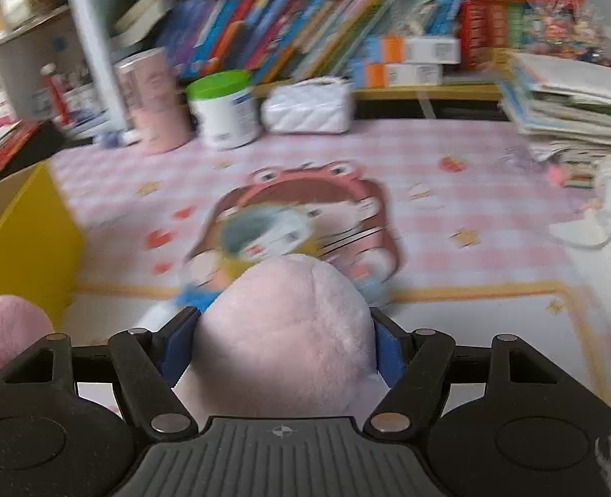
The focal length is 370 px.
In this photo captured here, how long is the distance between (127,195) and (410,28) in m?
0.522

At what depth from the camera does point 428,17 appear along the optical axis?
0.515 meters

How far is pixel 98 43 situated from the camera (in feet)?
1.711

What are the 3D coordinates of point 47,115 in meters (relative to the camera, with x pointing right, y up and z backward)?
(-0.692, 0.351, -0.787)

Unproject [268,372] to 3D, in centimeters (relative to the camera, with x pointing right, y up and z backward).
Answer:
(-1.1, -3.7, -10.7)

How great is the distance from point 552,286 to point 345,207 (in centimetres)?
23.0

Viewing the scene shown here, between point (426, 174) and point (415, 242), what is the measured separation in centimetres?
12.4

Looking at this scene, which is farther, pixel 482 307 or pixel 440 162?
pixel 440 162

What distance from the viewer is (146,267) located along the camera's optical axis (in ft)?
1.196

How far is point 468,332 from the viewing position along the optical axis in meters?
0.266

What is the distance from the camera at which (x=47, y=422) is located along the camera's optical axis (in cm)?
4.8

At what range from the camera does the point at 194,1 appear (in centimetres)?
54.5

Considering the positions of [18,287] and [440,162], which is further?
[440,162]

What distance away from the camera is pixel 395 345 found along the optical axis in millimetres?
104

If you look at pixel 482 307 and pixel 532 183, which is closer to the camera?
pixel 482 307

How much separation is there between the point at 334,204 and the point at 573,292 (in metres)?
0.264

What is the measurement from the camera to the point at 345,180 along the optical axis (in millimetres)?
440

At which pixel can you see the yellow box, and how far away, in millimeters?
(13, 253), 249 millimeters

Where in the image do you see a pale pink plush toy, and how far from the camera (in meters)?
[283, 343], 0.110 meters

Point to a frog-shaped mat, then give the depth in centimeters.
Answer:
(343, 203), 40.6 centimeters
